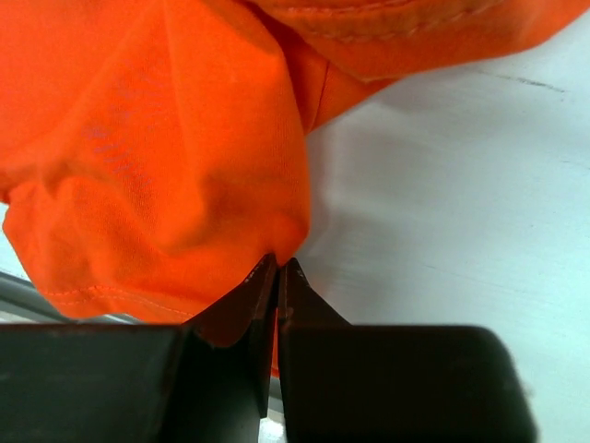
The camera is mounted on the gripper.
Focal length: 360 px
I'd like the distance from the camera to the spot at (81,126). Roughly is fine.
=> 127mm
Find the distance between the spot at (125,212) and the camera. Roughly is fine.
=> 143mm
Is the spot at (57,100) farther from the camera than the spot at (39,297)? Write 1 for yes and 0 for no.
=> 0
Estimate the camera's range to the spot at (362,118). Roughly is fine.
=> 114mm
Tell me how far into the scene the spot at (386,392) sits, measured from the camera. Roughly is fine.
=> 31mm
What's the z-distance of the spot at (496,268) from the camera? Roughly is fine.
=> 129mm
